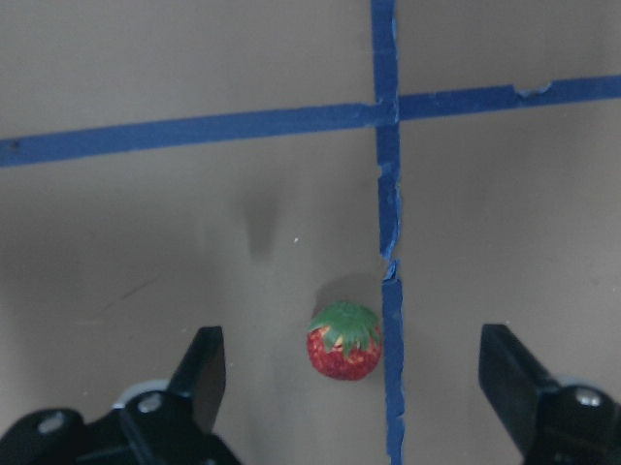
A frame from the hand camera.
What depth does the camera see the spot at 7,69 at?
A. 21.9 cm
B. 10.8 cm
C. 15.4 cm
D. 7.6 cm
C. 15.4 cm
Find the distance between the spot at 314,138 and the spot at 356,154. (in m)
0.018 m
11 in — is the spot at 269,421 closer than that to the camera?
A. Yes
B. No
A. Yes
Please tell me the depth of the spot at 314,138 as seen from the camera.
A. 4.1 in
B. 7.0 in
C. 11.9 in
B. 7.0 in
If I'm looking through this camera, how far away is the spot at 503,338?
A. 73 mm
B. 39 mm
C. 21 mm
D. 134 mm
D. 134 mm
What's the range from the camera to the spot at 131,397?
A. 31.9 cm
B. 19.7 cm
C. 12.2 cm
B. 19.7 cm
